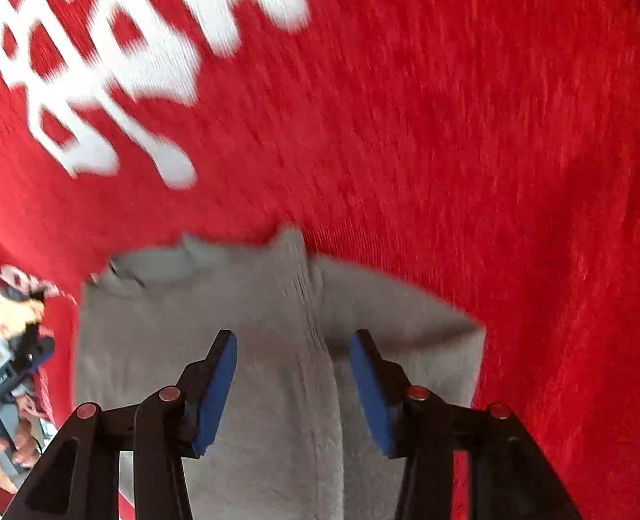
From the lens, the surface at x=108, y=431 is about 0.056m away.
From the lens, the surface at x=254, y=91 is about 0.089m away.
From the lens, the surface at x=479, y=277 is about 0.134m away.
From the lens, the surface at x=88, y=125 is about 0.091m away.
From the lens, the surface at x=44, y=311 is about 0.602m away.
